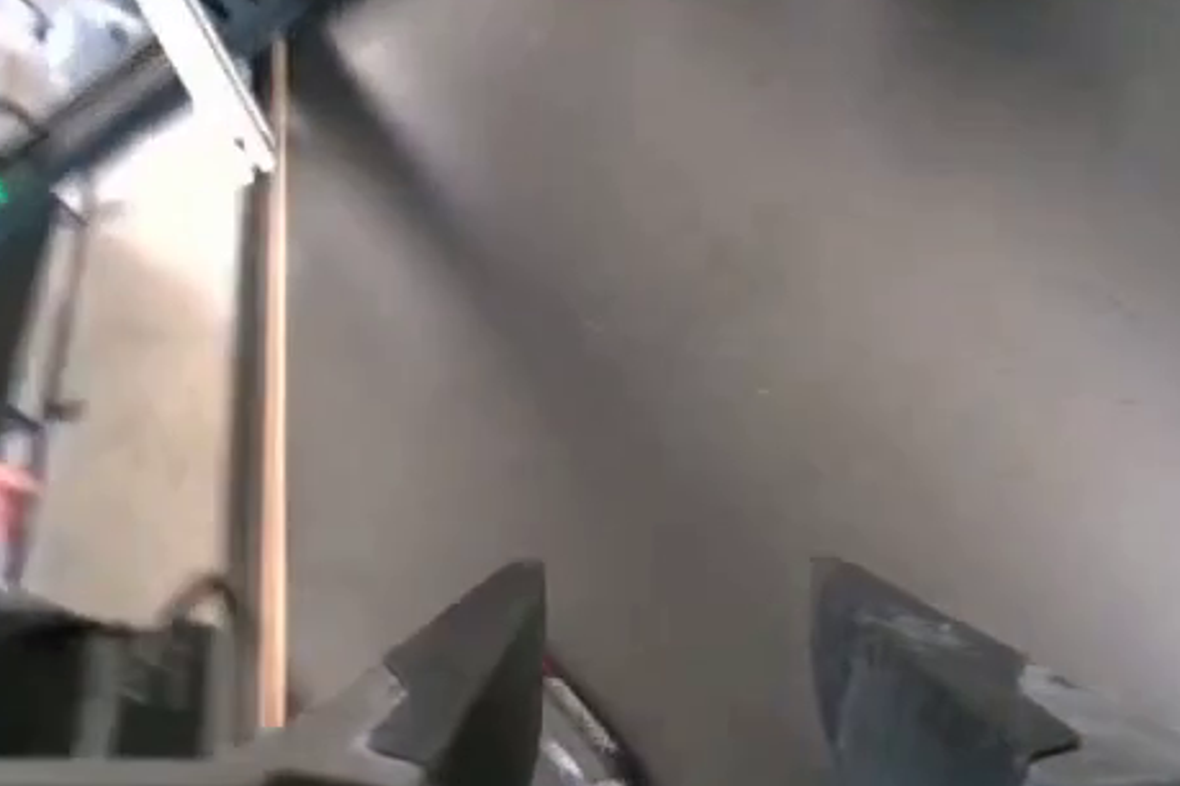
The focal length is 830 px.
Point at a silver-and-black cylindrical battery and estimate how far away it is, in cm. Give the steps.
Position in the image: (587, 756)
Endpoints: (548, 761), (602, 722)
Size in pixels = √((602 − 548)² + (761 − 722)²) = 67 px
True size ≈ 1.6 cm
Distance from the camera = focal length × true size ÷ size in pixels = 830 × 1.6 ÷ 67 = 19.8 cm
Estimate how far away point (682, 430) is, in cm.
22.6
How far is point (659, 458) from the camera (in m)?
0.225
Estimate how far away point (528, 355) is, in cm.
26.5
